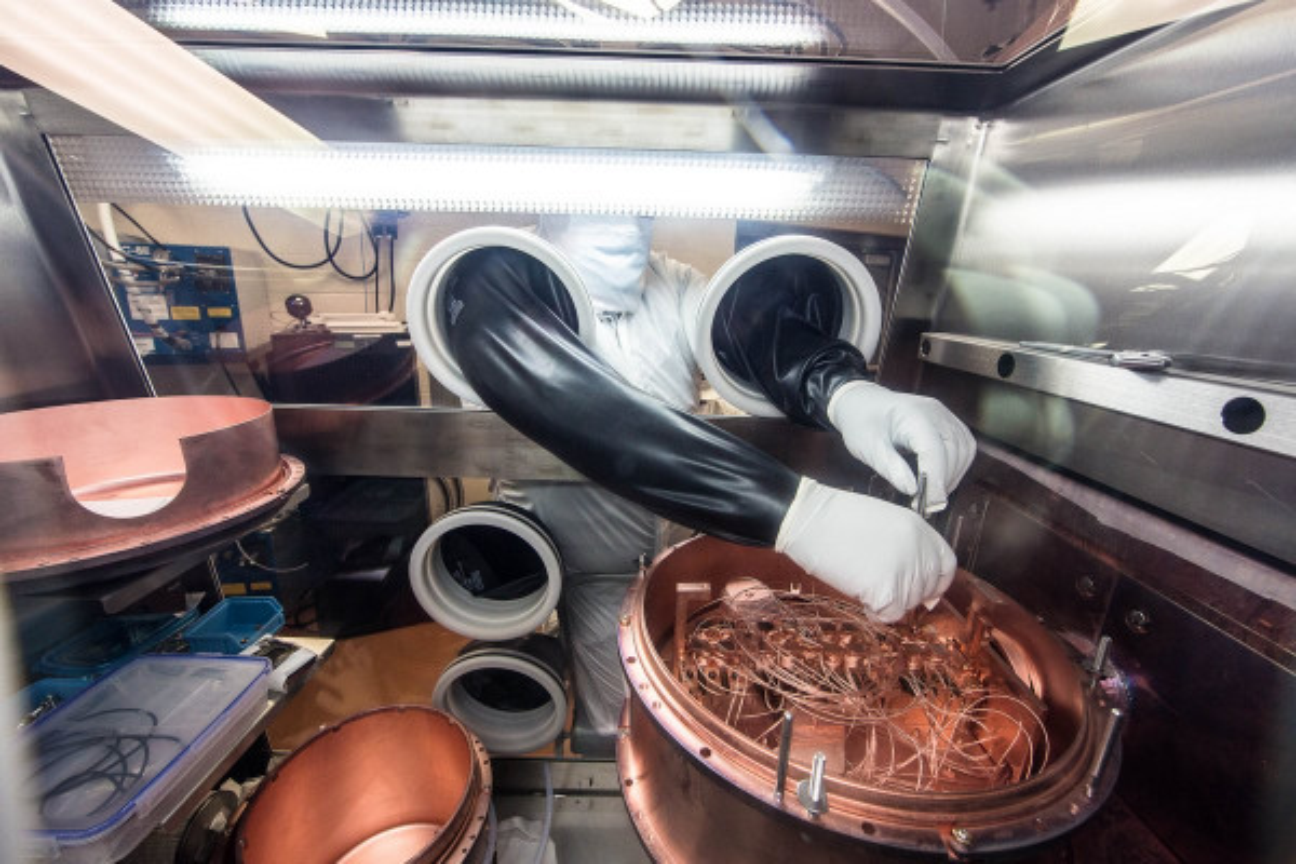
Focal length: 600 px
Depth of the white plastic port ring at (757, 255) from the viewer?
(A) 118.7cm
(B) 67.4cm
(B) 67.4cm
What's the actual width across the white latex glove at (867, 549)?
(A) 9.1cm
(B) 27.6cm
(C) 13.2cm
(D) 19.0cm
(A) 9.1cm
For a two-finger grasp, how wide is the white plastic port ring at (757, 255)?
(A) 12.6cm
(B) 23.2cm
(B) 23.2cm
